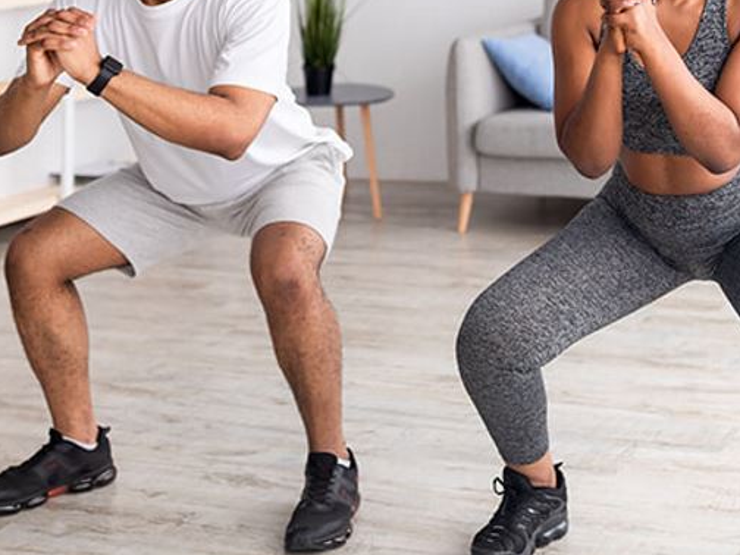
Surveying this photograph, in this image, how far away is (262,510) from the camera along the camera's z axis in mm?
3242

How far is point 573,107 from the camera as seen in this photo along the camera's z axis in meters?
2.87

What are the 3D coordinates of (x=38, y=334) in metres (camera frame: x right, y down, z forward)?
(-0.56, 0.09, 3.25)

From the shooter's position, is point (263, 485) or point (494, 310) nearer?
point (494, 310)

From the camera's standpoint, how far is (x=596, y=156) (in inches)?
109

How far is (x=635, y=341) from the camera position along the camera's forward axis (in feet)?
14.6

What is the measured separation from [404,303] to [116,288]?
764 mm

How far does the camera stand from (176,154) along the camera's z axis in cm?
322

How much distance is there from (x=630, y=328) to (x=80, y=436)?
170 centimetres

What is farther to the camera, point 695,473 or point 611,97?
point 695,473

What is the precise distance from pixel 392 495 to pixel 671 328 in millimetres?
1482

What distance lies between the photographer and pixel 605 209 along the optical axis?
2.99 meters

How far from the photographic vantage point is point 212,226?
132 inches

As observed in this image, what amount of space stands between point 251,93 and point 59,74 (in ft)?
0.98

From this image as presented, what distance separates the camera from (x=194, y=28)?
3.17m

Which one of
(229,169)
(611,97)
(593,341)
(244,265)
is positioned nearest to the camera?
(611,97)

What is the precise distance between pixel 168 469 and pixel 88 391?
235 mm

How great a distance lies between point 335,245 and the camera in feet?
18.4

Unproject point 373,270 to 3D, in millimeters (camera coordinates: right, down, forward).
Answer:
(10, -18, 5285)

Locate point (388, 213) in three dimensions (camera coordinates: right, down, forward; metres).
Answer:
(0.06, -0.21, 6.21)

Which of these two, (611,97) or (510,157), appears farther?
(510,157)

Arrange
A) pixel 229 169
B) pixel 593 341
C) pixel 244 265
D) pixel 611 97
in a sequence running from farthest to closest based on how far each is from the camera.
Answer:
1. pixel 244 265
2. pixel 593 341
3. pixel 229 169
4. pixel 611 97

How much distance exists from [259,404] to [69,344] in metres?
0.71
